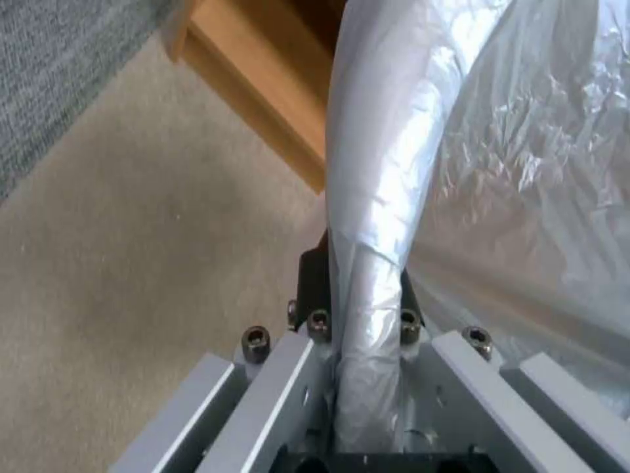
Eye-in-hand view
Q: how far away is the surface at (135, 149) from the camera in this shot
A: ~0.402 m
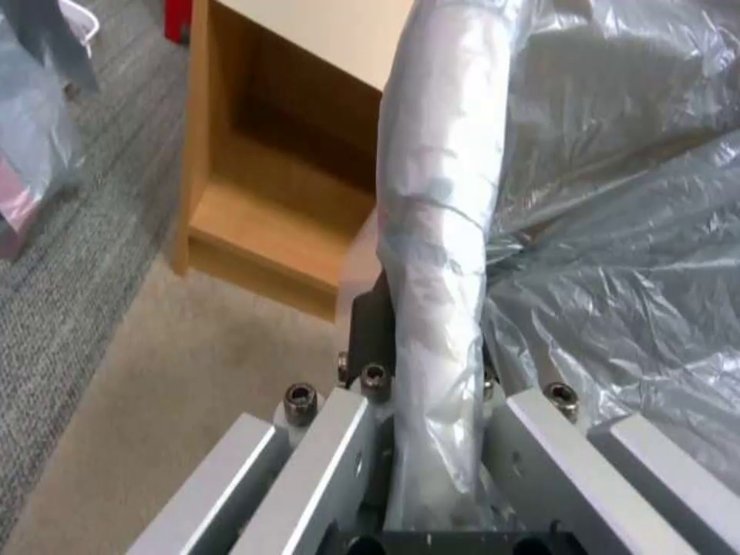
Q: how far away is the surface at (277, 325) from the camera in this shot
A: ~0.514 m
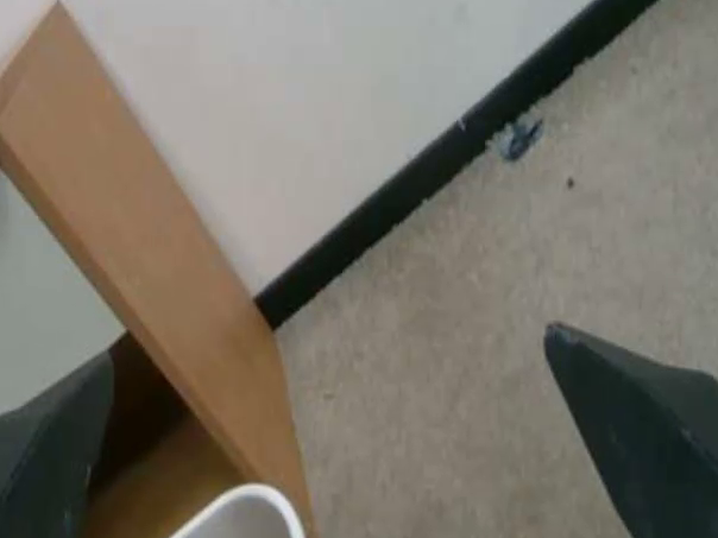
Q: how far away is the surface at (561, 449) from the camera in this shot
A: ~0.565 m
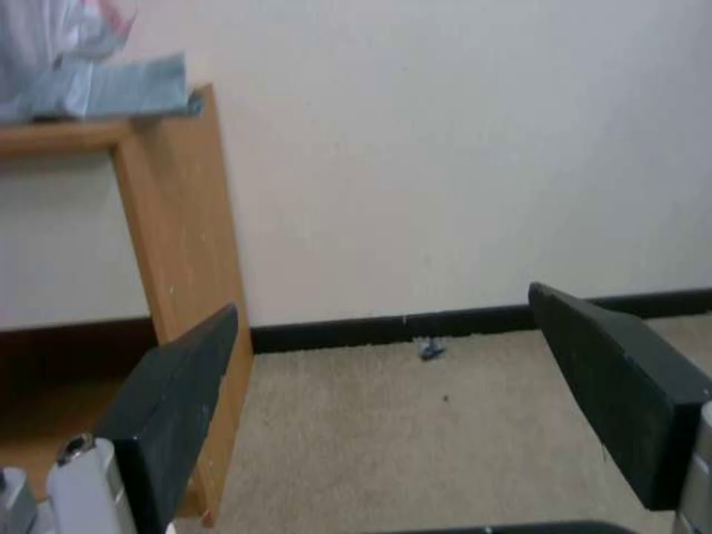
Q: how far away is the surface at (466, 67) from the camera in this shot
A: ~0.692 m
